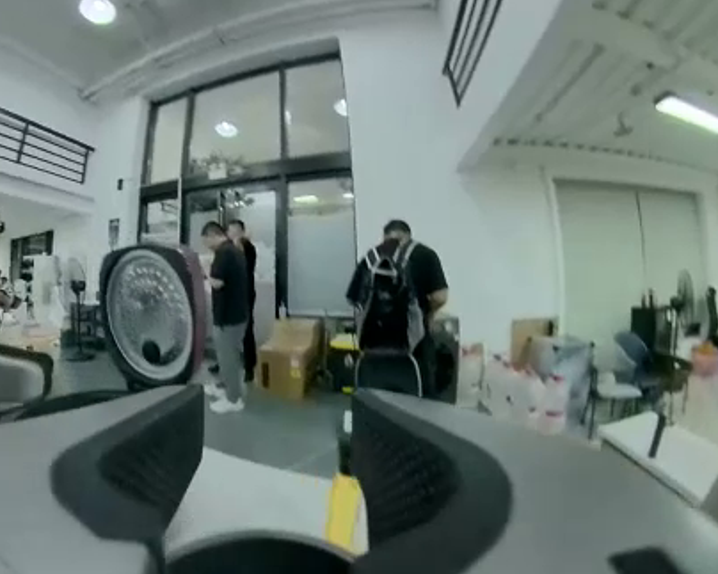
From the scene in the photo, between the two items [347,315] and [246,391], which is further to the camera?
[347,315]

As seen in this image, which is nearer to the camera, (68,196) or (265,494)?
(265,494)

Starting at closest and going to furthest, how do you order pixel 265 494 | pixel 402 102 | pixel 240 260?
pixel 265 494
pixel 240 260
pixel 402 102

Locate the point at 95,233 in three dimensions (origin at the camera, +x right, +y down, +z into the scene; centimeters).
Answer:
(-440.3, -84.6, 308.5)

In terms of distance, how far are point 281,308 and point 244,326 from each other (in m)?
1.10

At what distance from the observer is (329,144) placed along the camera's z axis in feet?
10.68

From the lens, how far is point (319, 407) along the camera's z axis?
2353mm

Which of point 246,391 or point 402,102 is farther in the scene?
point 402,102

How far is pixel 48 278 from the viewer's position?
2.64 m

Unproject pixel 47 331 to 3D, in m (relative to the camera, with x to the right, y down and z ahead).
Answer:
(-2.080, 0.388, 1.060)

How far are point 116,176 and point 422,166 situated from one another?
4.71 m

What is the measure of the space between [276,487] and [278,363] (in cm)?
211.0

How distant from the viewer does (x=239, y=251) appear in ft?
6.70

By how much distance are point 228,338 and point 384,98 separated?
3.21 m

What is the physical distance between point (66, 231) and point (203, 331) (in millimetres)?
5983

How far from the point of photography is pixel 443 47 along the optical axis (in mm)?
2806

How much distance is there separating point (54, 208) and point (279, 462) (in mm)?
5107

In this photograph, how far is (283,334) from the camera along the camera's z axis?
111.08 inches

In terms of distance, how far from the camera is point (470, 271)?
297.4 centimetres

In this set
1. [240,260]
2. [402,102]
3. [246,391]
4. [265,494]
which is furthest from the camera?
[402,102]

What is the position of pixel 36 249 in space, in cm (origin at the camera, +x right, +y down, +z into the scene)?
(-691.5, -65.8, 315.5)

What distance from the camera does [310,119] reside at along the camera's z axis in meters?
3.25

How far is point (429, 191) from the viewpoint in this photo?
2964 mm
